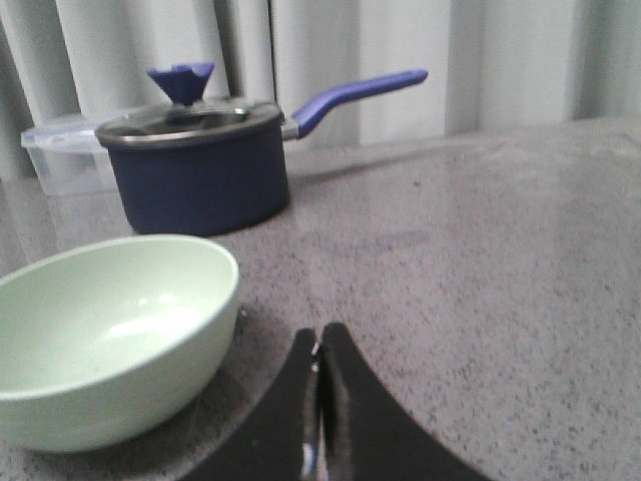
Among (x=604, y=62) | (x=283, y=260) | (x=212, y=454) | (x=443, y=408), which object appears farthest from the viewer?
(x=604, y=62)

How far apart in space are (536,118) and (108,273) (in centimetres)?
60.7

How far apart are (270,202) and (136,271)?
0.178 metres

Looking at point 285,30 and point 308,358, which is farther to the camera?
point 285,30

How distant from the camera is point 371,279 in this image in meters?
0.338

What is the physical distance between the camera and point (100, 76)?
64.7 centimetres

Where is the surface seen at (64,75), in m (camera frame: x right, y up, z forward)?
(-0.342, 0.207, 0.673)

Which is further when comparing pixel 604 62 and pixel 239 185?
pixel 604 62

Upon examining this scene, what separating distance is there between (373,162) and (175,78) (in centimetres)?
26.1

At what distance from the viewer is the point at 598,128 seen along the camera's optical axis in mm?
641

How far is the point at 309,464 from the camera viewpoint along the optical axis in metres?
0.064

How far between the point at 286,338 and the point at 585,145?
467 millimetres

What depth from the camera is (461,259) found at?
0.351 m

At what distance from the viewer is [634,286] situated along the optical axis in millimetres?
299

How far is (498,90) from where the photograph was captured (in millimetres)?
679

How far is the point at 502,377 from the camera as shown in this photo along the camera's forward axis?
0.782ft

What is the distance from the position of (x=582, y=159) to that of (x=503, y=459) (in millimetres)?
428

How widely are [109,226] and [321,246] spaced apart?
0.224 m

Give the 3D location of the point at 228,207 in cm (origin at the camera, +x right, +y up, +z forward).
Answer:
(-7.7, 1.8, 42.9)

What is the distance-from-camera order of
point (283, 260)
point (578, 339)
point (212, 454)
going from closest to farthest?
point (212, 454) → point (578, 339) → point (283, 260)

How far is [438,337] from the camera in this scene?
27.1 cm

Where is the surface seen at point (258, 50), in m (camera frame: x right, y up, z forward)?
(-0.074, 0.226, 0.628)
